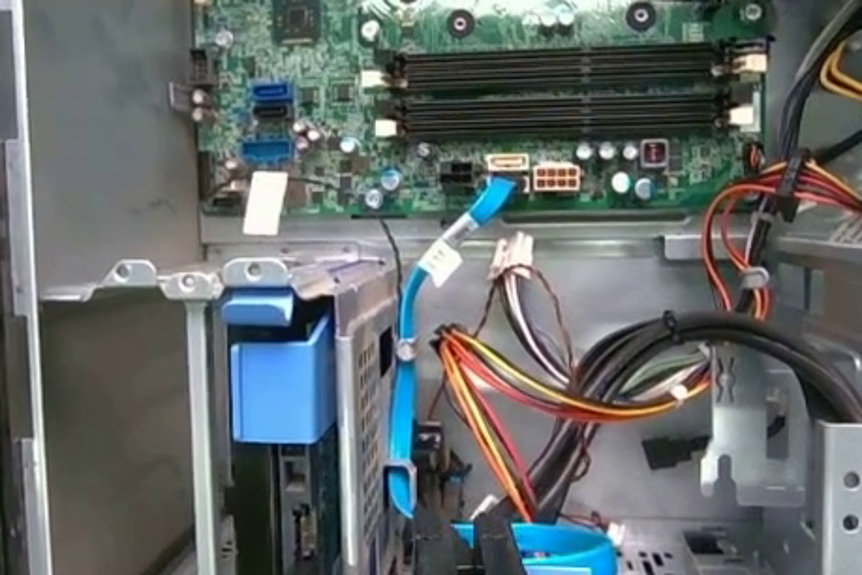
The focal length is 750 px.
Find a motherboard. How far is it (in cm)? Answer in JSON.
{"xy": [419, 23], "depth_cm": 32.2}
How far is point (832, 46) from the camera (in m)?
0.283
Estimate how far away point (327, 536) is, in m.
0.203
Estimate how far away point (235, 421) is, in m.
0.193
